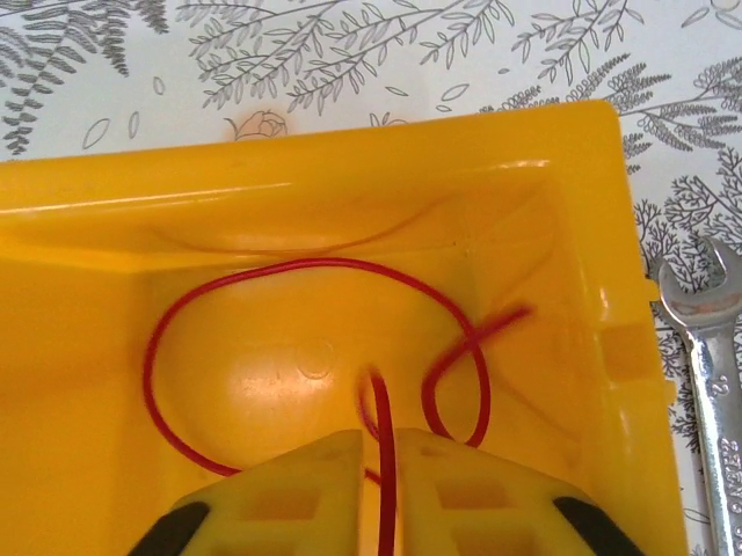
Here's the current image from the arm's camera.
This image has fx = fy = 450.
Operator: Someone sharing the camera's viewpoint is told to glance toward the yellow bin at pixel (251,371). With 12 o'clock straight ahead, should they glance nearer 9 o'clock or 3 o'clock?
Robot: 9 o'clock
Operator: Which way should the camera turn, left or right, for the yellow bin at pixel (251,371) to still be visible after whatever is at the centre of the current view has left the frame?
Robot: left
